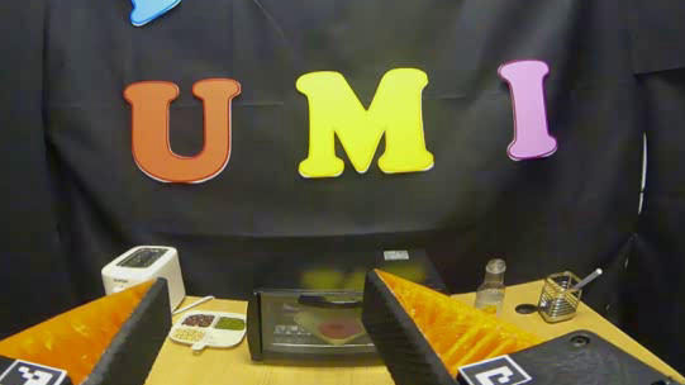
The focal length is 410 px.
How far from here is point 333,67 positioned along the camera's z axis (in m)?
0.934

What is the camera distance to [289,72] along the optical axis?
926mm

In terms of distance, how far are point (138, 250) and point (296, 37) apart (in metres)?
0.683

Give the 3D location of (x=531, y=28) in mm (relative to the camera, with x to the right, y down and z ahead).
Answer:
(531, -457, 924)

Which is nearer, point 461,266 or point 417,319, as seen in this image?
point 417,319

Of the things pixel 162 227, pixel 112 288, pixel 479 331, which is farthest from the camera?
pixel 162 227

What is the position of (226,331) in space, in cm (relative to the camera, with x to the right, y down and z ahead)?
(-20.8, 31.6, 72.6)

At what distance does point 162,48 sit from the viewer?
2.869ft

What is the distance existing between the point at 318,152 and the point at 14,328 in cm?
92.9

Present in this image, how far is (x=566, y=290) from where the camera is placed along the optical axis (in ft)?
2.247

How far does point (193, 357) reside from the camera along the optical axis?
2.113 feet

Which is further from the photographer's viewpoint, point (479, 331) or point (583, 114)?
point (583, 114)

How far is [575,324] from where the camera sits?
684 millimetres

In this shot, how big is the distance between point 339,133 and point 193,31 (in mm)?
472

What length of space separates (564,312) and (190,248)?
85.7cm

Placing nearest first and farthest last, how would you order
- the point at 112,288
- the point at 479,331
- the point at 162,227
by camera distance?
the point at 479,331 < the point at 112,288 < the point at 162,227

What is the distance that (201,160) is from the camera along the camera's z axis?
92.6 centimetres

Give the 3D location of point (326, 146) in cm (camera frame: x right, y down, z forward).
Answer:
(-3.8, -12.4, 95.5)

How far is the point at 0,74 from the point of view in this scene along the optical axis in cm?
64.3

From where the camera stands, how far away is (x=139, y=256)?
758 mm

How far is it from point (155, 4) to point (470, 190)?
96.7cm
